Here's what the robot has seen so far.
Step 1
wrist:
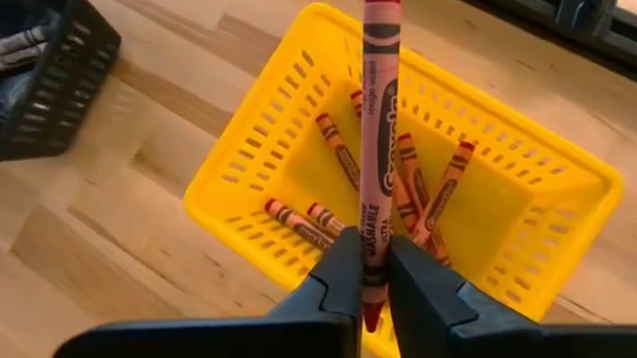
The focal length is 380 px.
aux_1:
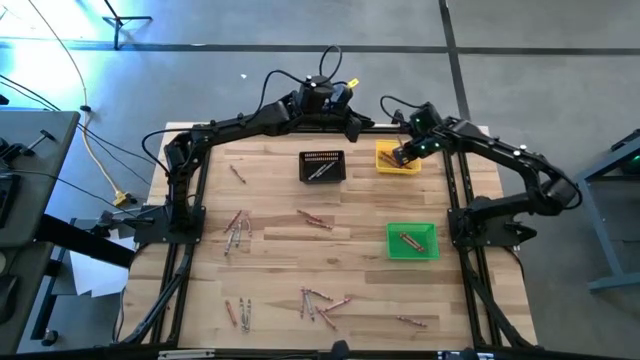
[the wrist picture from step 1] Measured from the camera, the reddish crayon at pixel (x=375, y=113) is 9.0 centimeters away.
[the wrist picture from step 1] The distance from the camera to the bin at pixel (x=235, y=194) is 19.8 centimeters.
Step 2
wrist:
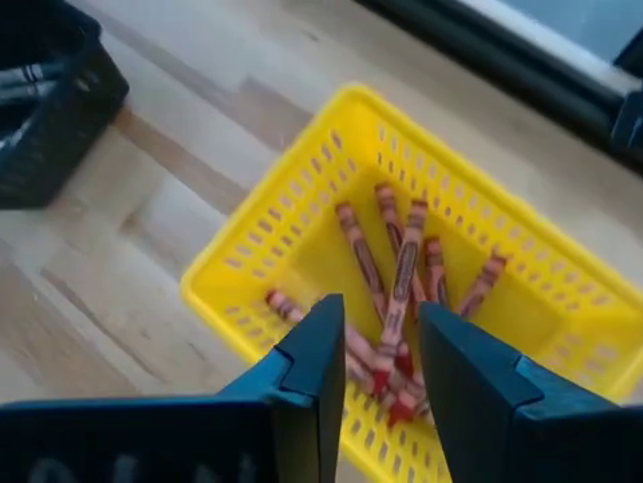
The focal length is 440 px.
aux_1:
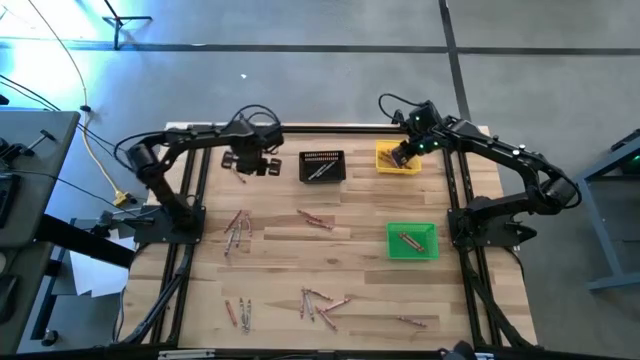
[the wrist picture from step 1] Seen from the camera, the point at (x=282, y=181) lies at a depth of 22.3 centimeters.
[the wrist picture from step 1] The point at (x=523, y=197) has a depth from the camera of 19.3 centimeters.
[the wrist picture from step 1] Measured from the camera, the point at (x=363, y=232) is 9.9 centimeters away.
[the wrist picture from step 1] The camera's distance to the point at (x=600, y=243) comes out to 18.8 centimeters.
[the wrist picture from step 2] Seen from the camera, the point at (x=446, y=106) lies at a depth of 22.8 centimeters.
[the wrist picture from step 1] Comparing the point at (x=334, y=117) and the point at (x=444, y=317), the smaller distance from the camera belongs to the point at (x=444, y=317).
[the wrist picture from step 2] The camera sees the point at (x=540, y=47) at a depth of 20.9 centimeters.
